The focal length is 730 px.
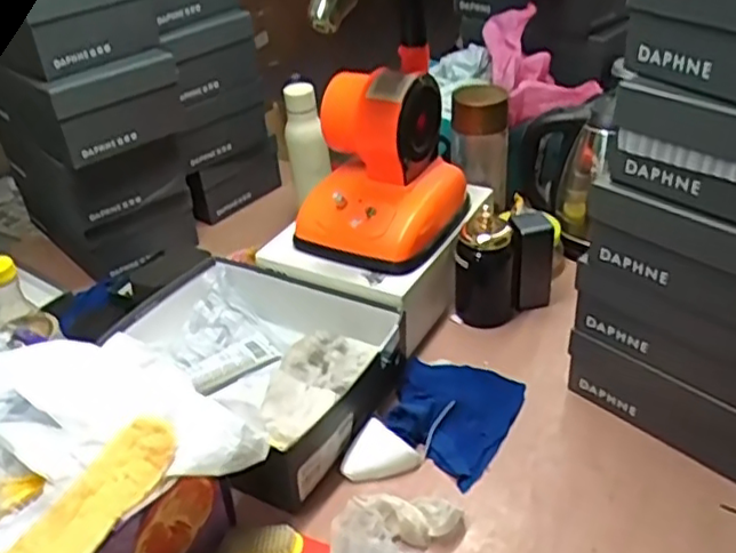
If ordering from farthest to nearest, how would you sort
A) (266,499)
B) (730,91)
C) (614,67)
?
(614,67)
(266,499)
(730,91)

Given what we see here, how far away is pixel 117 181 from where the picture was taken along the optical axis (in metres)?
1.02

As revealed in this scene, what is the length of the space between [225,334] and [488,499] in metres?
0.40

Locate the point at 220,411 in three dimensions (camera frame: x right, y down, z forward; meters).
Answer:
(-0.135, 0.123, 0.662)

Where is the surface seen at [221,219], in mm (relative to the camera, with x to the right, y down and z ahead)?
(-252, -97, 1247)

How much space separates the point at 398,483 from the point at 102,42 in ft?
2.17

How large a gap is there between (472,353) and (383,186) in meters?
0.24

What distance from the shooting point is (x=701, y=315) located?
2.257 ft

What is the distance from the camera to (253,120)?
1.15 m

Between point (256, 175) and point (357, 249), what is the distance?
402 millimetres

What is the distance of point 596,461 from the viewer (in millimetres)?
785

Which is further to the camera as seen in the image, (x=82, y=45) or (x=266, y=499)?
(x=82, y=45)

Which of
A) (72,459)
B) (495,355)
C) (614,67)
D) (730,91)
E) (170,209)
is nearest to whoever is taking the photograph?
(730,91)

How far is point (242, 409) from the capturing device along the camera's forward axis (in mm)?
685

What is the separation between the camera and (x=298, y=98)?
106.6 cm

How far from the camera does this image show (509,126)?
3.382ft

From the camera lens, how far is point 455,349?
3.058ft

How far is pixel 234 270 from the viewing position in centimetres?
97.7

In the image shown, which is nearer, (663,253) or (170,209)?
(663,253)

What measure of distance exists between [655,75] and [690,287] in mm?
198

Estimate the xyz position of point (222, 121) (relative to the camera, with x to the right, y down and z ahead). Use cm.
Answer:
(-22.6, -24.0, 112.7)

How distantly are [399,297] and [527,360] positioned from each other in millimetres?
183

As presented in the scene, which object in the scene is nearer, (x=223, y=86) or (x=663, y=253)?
(x=663, y=253)
